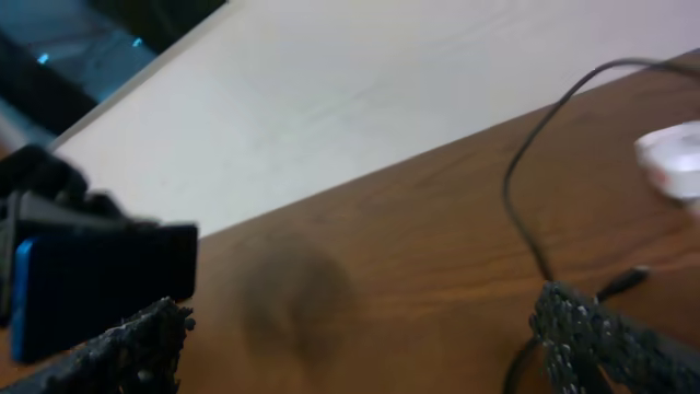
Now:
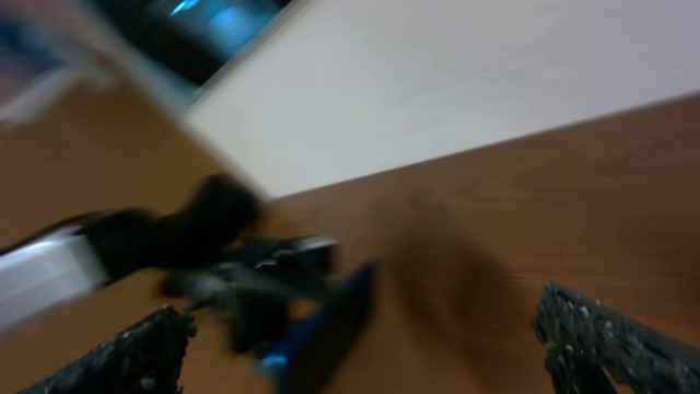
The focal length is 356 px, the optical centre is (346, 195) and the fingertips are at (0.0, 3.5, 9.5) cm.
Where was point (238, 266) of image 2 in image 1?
[27, 193]
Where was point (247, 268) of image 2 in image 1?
[33, 195]
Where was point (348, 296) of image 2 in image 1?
[166, 235]
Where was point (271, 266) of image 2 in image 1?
[67, 200]
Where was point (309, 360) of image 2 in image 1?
[85, 277]
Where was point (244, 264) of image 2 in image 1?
[34, 192]
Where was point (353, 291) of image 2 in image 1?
[174, 233]
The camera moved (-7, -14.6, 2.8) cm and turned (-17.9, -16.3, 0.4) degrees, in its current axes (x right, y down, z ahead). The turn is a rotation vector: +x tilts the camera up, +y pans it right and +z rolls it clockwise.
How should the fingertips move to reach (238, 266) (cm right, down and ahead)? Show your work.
Match in image 1: (27, 193)
Lens distortion: small
Without the rotation = (27, 193) rotated by (17.9, 16.3, -0.4) degrees = (166, 90)
Disparity in y = 90 - 266 = -176 px
Pixels from centre = 90 - 195 = -105 px
Depth = (focal length * move down - pixels from centre * move ahead) / disparity = (356 * (-14.6) - (-105) * 2.8) / (-176) = (-5197.6 - (-294)) / (-176) = -4903.6 / (-176) = 27.9 cm
Right of the camera = (x - centre x) * depth / focal length = (238 - 346) * 27.9 / 356 = -8.5 cm
Down from the camera = (y - centre y) * depth / focal length = (266 - 195) * 27.9 / 356 = 5.6 cm
Offset = (right, down, depth) - fingertips = (-8.5, 5.6, 27.9) - (0.0, 3.5, 9.5) = (-8.5, 2.1, 18.4) cm
Would closing now pinch that exact spot? no
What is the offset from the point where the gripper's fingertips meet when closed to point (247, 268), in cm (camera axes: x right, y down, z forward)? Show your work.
Match in image 1: (33, 195)
Lens distortion: small
Without the rotation = (33, 195) rotated by (17.9, 16.3, -0.4) degrees = (171, 91)
Disparity in y = 91 - 268 = -177 px
Pixels from centre = 91 - 195 = -104 px
Depth = (focal length * move down - pixels from centre * move ahead) / disparity = (356 * (-14.6) - (-104) * 2.8) / (-177) = (-5197.6 - (-291.2)) / (-177) = -4906.4 / (-177) = 27.7 cm
Right of the camera = (x - centre x) * depth / focal length = (247 - 346) * 27.7 / 356 = -7.7 cm
Down from the camera = (y - centre y) * depth / focal length = (268 - 195) * 27.7 / 356 = 5.7 cm
Offset = (right, down, depth) - fingertips = (-7.7, 5.7, 27.7) - (0.0, 3.5, 9.5) = (-7.7, 2.2, 18.2) cm
Would closing now pinch that exact spot? no
